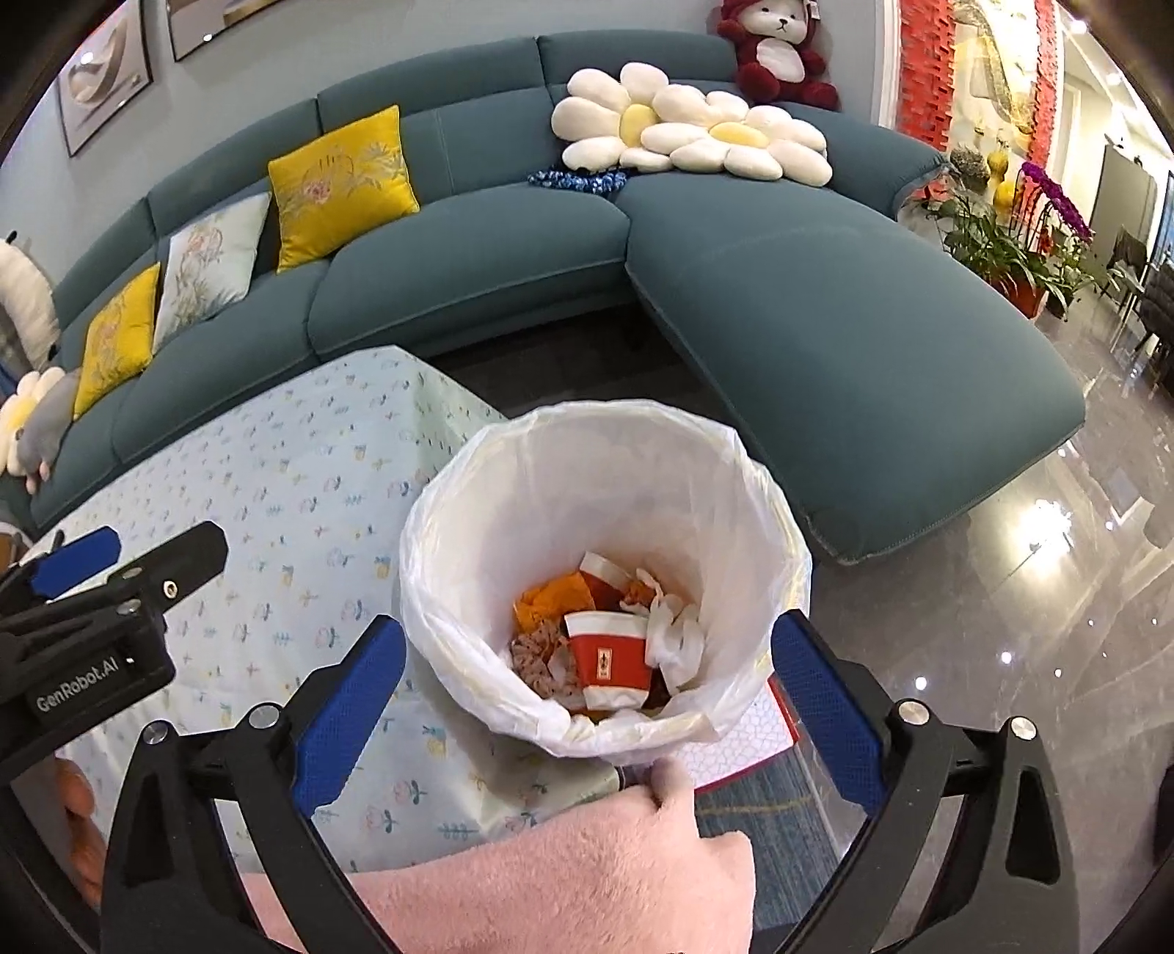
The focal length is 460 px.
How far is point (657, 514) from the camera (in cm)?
41.5
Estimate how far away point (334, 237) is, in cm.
91.4
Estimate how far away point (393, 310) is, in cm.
78.1
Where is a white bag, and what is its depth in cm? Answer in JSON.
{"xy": [658, 488], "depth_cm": 39.3}
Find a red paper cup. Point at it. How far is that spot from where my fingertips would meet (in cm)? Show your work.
Where the fingertips would meet: pixel (593, 619), depth ≈ 12.9 cm
Red paper cup: pixel (605, 641), depth ≈ 39.1 cm
Forward = object depth − fingertip depth = 39.1 − 12.9 = 26.2 cm
Right of the fingertips ≈ 1.3 cm
Down from the fingertips ≈ 9.4 cm
Total distance = √(forward² + right² + down²) = √(26.2² + 1.3² + 9.4²) = 27.9 cm
